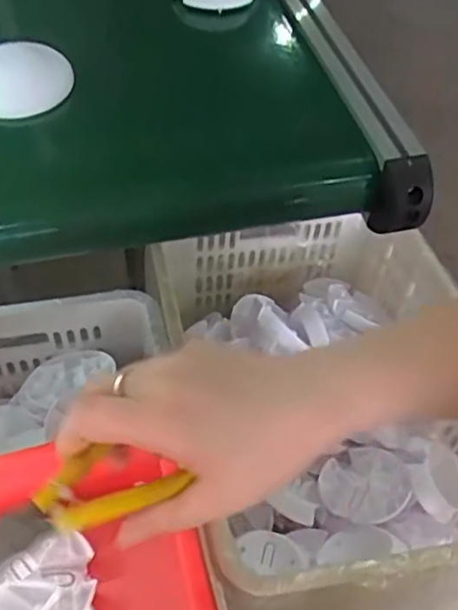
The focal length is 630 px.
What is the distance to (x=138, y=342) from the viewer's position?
0.779 m

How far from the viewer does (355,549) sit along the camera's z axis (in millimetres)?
694

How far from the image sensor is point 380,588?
53.0 cm

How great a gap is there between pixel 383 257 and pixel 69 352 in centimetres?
48.3

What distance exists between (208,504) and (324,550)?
46.0 centimetres

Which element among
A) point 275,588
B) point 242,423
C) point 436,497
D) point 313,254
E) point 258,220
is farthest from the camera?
point 313,254

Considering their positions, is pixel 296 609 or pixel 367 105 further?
pixel 367 105

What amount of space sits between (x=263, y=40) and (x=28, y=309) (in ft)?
1.382

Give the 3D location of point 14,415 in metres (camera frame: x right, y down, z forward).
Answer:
(-0.250, 0.129, 0.723)

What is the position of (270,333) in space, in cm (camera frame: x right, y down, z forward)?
(5.3, 3.7, 80.3)

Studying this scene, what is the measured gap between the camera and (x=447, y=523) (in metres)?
0.705

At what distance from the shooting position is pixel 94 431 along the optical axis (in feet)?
0.952

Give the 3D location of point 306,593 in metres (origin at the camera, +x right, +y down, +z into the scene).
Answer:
(0.065, 0.240, 0.514)

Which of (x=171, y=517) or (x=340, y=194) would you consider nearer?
(x=171, y=517)

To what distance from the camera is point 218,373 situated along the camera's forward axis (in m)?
0.302

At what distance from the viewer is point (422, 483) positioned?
2.339 feet

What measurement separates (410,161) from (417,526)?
1.354ft

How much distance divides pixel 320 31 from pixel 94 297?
390 mm

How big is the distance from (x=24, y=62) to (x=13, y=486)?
407 millimetres

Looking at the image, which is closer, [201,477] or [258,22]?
[201,477]

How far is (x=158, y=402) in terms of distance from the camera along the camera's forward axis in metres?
0.293

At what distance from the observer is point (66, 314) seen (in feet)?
2.469

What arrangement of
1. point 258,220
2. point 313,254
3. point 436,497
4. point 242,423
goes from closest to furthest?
point 242,423 → point 258,220 → point 436,497 → point 313,254
